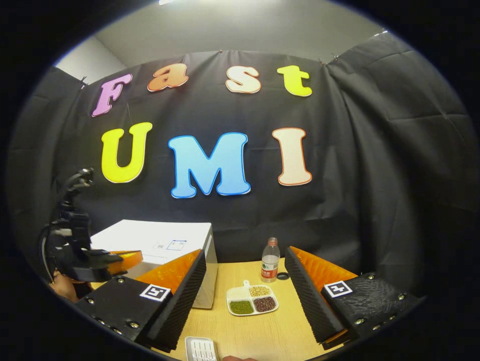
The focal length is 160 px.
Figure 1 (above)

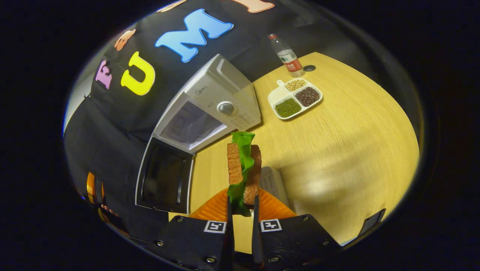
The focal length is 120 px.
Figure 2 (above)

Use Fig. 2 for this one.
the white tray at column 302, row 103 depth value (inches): 11.5
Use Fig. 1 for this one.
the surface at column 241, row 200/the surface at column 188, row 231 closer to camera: surface at column 188, row 231
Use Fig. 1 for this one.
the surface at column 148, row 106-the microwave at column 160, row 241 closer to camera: microwave at column 160, row 241
